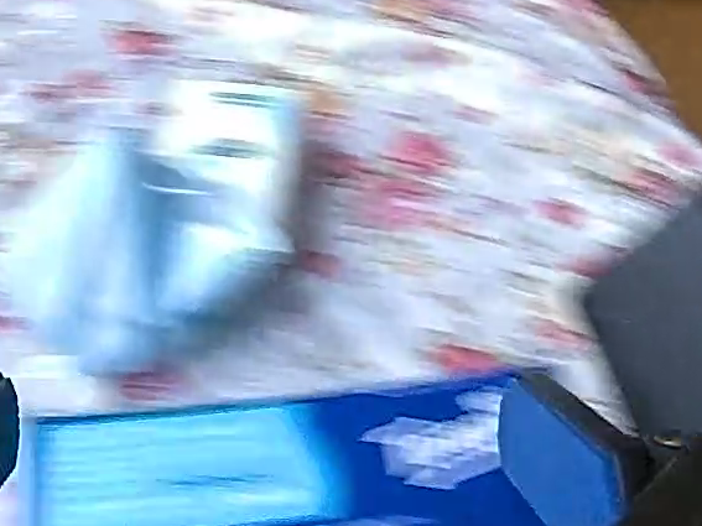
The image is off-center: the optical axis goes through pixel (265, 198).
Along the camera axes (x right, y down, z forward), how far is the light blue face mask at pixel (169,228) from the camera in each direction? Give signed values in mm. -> [-31, 18, 299]
